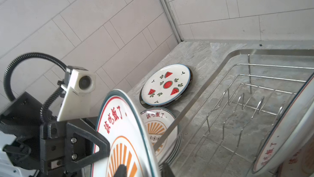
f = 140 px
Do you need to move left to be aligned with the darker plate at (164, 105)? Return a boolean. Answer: false
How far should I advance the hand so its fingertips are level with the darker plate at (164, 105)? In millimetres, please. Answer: It's 354 mm.
